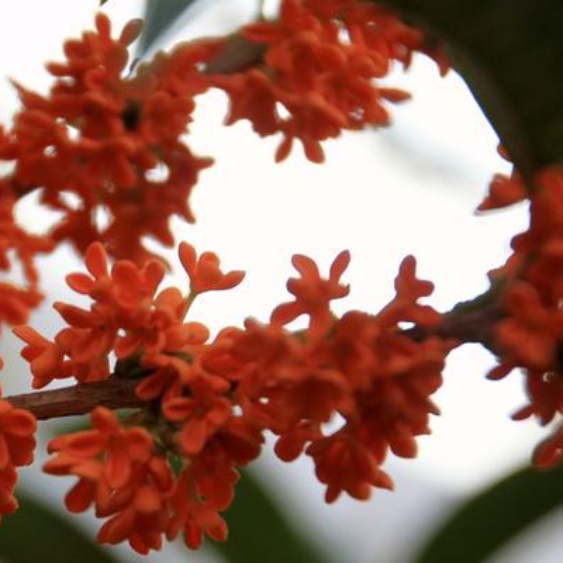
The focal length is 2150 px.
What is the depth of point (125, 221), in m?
0.321
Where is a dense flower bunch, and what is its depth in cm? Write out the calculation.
Location: (231, 391)
Edge pixels: (37, 383), (442, 366)
Size in the image = sqrt((442 - 37)^2 + (383 - 366)^2) = 405 px
Physical size: about 4.8 cm
Distance = focal length * physical size / size in the image = 2150 * 4.8 / 405 = 25.5 cm
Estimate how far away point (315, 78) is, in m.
0.300
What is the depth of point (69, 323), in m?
0.268
